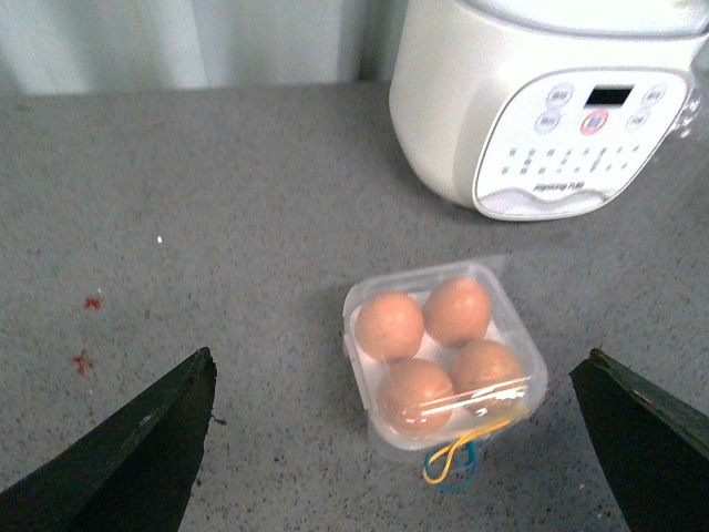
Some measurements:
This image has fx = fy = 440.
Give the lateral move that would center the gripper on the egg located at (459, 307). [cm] right: 5.4 centimetres
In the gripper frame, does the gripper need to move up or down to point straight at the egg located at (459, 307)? down
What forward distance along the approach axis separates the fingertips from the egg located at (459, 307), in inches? about 5.5 inches
